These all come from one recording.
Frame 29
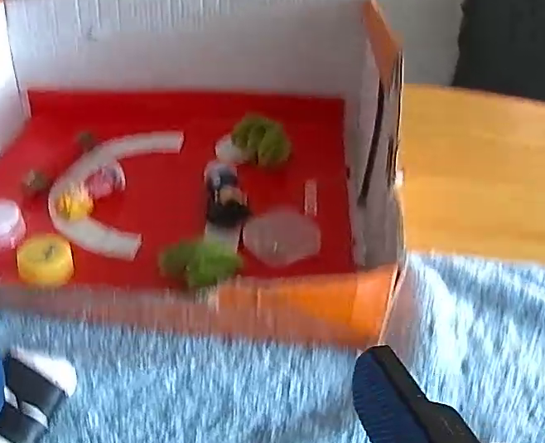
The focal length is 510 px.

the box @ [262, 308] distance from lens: 22cm
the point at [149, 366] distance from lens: 22cm
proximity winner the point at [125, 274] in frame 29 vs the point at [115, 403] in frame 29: the point at [115, 403] in frame 29
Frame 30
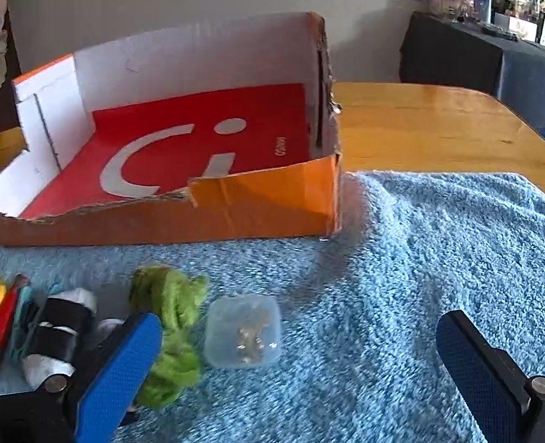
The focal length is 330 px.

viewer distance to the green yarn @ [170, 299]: 15cm
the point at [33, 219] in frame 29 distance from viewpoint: 30cm
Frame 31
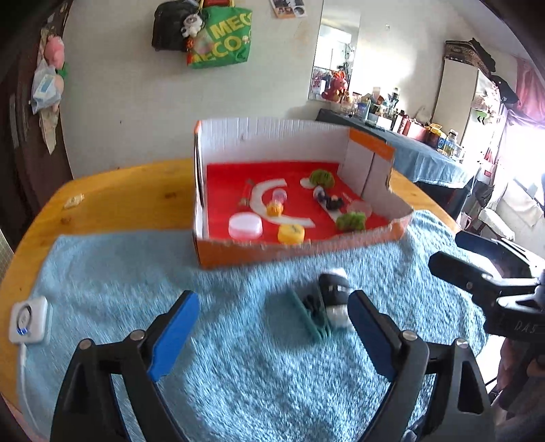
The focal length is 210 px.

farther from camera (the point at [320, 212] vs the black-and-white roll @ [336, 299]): the point at [320, 212]
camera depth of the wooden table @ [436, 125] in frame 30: 34cm
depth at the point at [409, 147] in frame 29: 40cm
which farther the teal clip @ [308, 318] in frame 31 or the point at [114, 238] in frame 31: the point at [114, 238] in frame 31
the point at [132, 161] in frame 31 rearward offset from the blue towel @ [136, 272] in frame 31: 89cm
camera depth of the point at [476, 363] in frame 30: 8cm
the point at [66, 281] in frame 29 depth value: 26cm
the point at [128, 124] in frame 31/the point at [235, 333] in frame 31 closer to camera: the point at [235, 333] in frame 31
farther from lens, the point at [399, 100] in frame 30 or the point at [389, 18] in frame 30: the point at [389, 18] in frame 30
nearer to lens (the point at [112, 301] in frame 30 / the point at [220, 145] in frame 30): the point at [112, 301] in frame 30
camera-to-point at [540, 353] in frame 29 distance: 24cm
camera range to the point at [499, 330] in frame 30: 14cm
